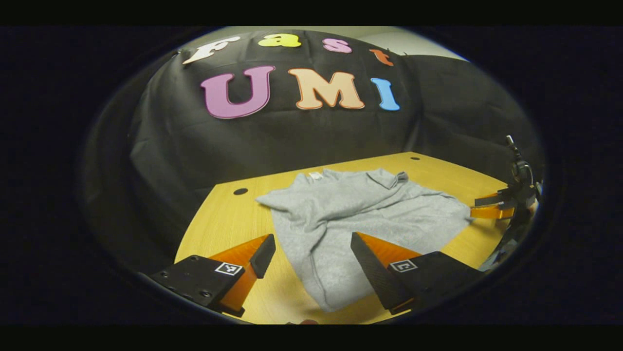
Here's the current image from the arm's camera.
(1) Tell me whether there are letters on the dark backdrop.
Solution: Yes, there are colourful letters on the dark backdrop.
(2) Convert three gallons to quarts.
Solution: Three gallons is equal to twelve quarts.
(3) Say which is nearer to the lens: the spot at column 275, row 96 or the table @ column 233, row 214.
Solution: The table @ column 233, row 214 is nearer the lens.
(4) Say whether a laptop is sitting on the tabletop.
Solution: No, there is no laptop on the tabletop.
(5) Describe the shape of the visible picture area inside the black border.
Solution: The visible area is roughly oval, with its top and bottom cut off flat.
(6) nearer the camera? the spot at column 441, row 180 or the spot at column 222, row 226
Solution: Pretty sure it's the spot at column 222, row 226.
